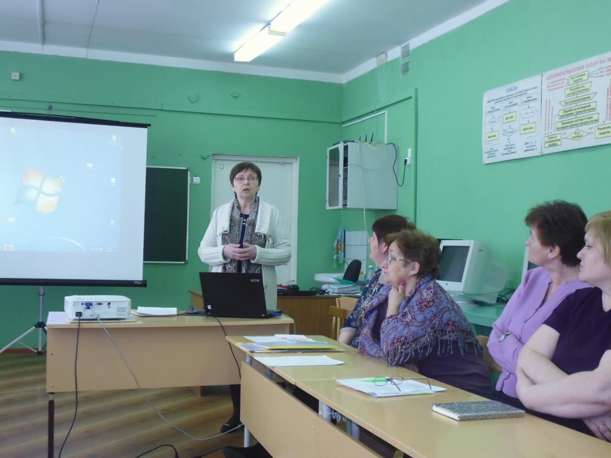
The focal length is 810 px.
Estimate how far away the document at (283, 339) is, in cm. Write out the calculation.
Endpoints: (246, 339), (308, 337)
Actual span: about 27.4 cm
Span in the image = sqrt((308 - 246)^2 + (339 - 337)^2) = 62 px
Distance from the camera = focal length * actual span / span in the image = 810 * 27.4 / 62 = 358.0 cm
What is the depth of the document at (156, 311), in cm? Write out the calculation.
Endpoints: (135, 311), (177, 312)
Actual span: about 22.8 cm
Span in the image = sqrt((177 - 135)^2 + (312 - 311)^2) = 42 px
Distance from the camera = focal length * actual span / span in the image = 810 * 22.8 / 42 = 439.7 cm
